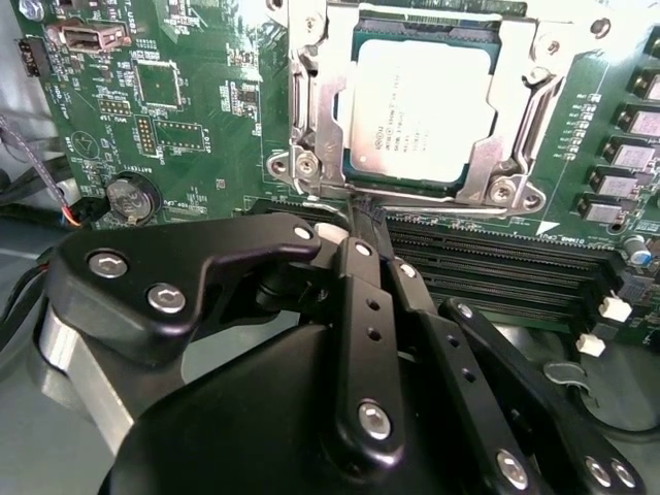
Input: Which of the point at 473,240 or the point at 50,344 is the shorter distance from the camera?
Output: point at 50,344
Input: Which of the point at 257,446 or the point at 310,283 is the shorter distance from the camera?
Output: point at 257,446
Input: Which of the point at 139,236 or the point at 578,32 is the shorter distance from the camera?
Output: point at 139,236
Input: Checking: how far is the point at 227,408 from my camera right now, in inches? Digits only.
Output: 2.5
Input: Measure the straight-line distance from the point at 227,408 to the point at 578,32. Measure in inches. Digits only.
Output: 5.1
